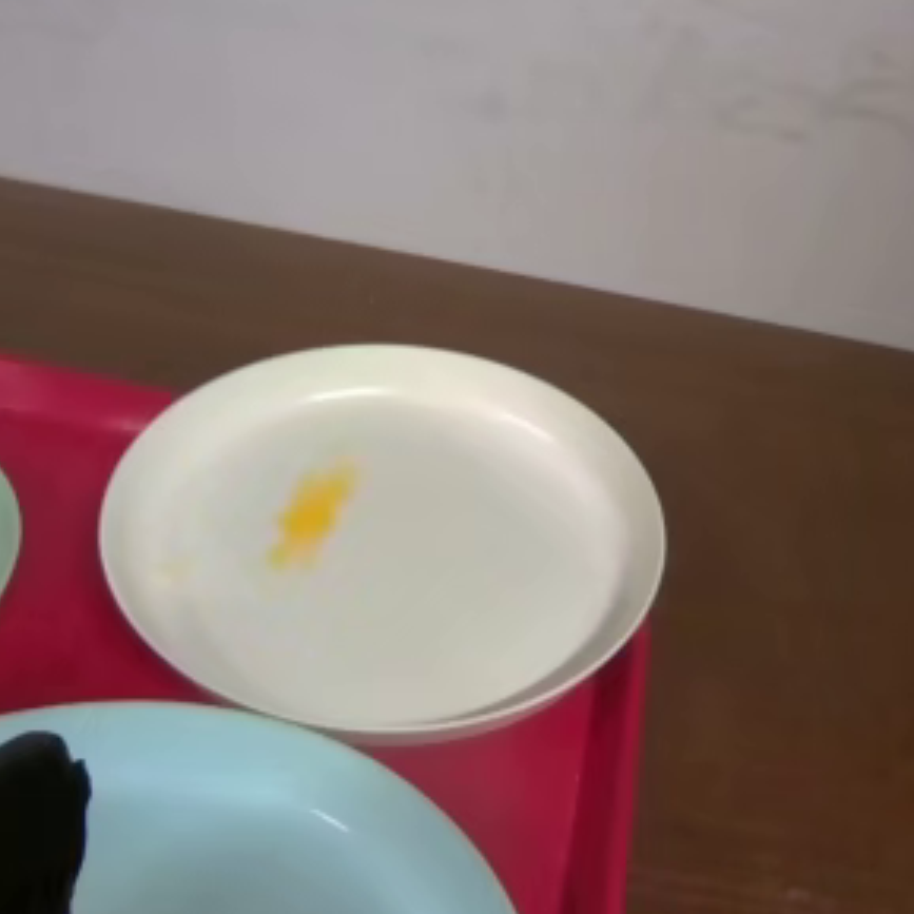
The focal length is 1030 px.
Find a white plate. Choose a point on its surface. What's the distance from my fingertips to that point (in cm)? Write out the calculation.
Where the fingertips would meet: pixel (564, 790), depth ≈ 9.5 cm
White plate: pixel (381, 532), depth ≈ 36.5 cm
Ahead = object depth - fingertip depth = 36.5 - 9.5 = 27.0 cm
Right of the fingertips ≈ -6.6 cm
Down from the fingertips ≈ 0.8 cm
Straight-line distance = sqrt(ahead^2 + right^2 + down^2) = sqrt(27.0^2 + (-6.6)^2 + 0.8^2) = 27.8 cm
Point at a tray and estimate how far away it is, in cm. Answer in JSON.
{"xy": [529, 782], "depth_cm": 29.4}
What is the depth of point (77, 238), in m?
0.562
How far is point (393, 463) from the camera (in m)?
0.395
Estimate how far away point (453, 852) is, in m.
0.248
